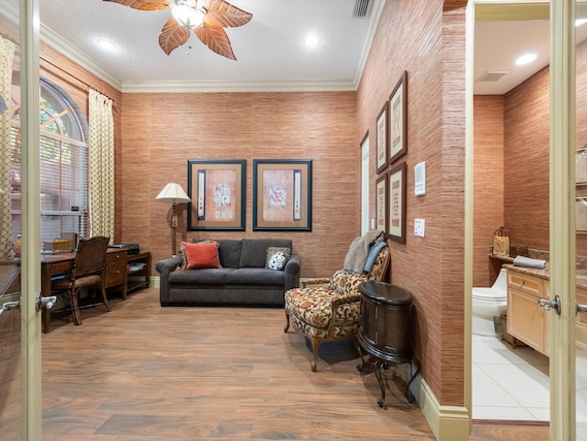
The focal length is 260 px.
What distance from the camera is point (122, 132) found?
15.4ft

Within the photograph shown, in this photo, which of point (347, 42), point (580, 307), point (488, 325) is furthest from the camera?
point (347, 42)

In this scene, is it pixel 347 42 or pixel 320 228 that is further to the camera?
pixel 320 228

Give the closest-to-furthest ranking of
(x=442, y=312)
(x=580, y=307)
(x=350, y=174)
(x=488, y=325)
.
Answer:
(x=580, y=307) < (x=442, y=312) < (x=488, y=325) < (x=350, y=174)

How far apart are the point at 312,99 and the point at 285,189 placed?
1.61m

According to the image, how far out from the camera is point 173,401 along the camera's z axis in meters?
1.83

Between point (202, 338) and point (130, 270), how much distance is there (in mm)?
2179

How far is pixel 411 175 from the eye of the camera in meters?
1.85

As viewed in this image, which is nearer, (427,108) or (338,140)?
(427,108)

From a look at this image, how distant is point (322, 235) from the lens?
4.45m

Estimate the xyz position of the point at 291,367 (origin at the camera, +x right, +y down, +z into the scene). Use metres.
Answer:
(-0.01, 1.25, 2.20)

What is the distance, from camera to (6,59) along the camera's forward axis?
40.0 inches

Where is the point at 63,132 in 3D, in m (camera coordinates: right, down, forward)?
(-3.29, -1.26, 3.89)

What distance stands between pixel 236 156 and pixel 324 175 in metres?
1.56

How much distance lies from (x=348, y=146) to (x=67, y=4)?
3.87 meters

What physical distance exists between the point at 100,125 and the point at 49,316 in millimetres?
2822

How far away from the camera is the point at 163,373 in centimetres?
216

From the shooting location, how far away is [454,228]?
1.39 meters

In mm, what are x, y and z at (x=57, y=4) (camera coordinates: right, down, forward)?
(-2585, -2373, 2980)

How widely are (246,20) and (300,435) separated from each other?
3.54 meters

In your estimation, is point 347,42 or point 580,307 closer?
point 580,307

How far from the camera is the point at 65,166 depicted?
12.8 feet

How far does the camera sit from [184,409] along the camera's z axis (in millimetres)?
1751
